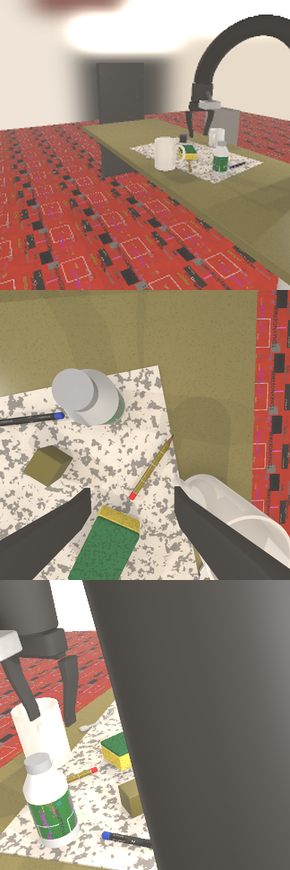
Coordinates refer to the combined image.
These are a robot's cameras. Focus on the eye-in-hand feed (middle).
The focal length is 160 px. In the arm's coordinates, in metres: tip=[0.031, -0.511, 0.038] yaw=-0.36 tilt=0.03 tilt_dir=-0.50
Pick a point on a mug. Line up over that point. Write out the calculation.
Mug: pixel (235, 512)
Where the gripper would land: (136, 459)
Gap right in the picture ~ 0.092 m
Gap up in the picture ~ -0.028 m
Picture right, in the arm's axes = (cos(yaw), sin(yaw)) = (cos(-0.36), sin(-0.36)) = (0.936, -0.352)
Picture up, in the arm's axes = (-sin(yaw), cos(yaw)) = (0.352, 0.936)
Move = gap right * picture right + gap up * picture up = 0.092 * (0.936, -0.352) + (-0.028) * (0.352, 0.936) = (0.076, -0.059) m
Goal = tip + move = (0.031, -0.511) + (0.076, -0.059) = (0.107, -0.570) m
Length of the move = sqrt(0.076**2 + (-0.059)**2) = 0.096 m
Lined up to begin with (within 0.02 m)? 0.096 >= 0.02, so no
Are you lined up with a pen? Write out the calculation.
Pen: pixel (150, 469)
Where the gripper would land: (136, 459)
Gap right in the picture ~ 0.021 m
Gap up in the picture ~ -0.014 m
Picture right, in the arm's axes = (cos(yaw), sin(yaw)) = (cos(-0.36), sin(-0.36)) = (0.936, -0.352)
Picture up, in the arm's axes = (-sin(yaw), cos(yaw)) = (0.352, 0.936)
Move = gap right * picture right + gap up * picture up = 0.021 * (0.936, -0.352) + (-0.014) * (0.352, 0.936) = (0.015, -0.020) m
Goal = tip + move = (0.031, -0.511) + (0.015, -0.020) = (0.046, -0.531) m
Length of the move = sqrt(0.015**2 + (-0.020)**2) = 0.025 m
Lined up (within 0.02 m)? 0.025 >= 0.02, so no
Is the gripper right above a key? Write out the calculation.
Key: pixel (203, 573)
Where the gripper would land: (136, 459)
Gap right in the picture ~ 0.104 m
Gap up in the picture ~ -0.192 m
Picture right, in the arm's axes = (cos(yaw), sin(yaw)) = (cos(-0.36), sin(-0.36)) = (0.936, -0.352)
Picture up, in the arm's axes = (-sin(yaw), cos(yaw)) = (0.352, 0.936)
Move = gap right * picture right + gap up * picture up = 0.104 * (0.936, -0.352) + (-0.192) * (0.352, 0.936) = (0.030, -0.216) m
Goal = tip + move = (0.031, -0.511) + (0.030, -0.216) = (0.061, -0.727) m
Length of the move = sqrt(0.030**2 + (-0.216)**2) = 0.218 m
Lined up (within 0.02 m)? 0.218 >= 0.02, so no
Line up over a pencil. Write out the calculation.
Pencil: pixel (31, 419)
Where the gripper would land: (136, 459)
Gap right in the picture ~ -0.146 m
Gap up in the picture ~ 0.064 m
Picture right, in the arm's axes = (cos(yaw), sin(yaw)) = (cos(-0.36), sin(-0.36)) = (0.936, -0.352)
Picture up, in the arm's axes = (-sin(yaw), cos(yaw)) = (0.352, 0.936)
Move = gap right * picture right + gap up * picture up = -0.146 * (0.936, -0.352) + 0.064 * (0.352, 0.936) = (-0.114, 0.111) m
Goal = tip + move = (0.031, -0.511) + (-0.114, 0.111) = (-0.083, -0.400) m
Length of the move = sqrt((-0.114)**2 + 0.111**2) = 0.159 m
Lined up to begin with (within 0.02 m)? 0.159 >= 0.02, so no
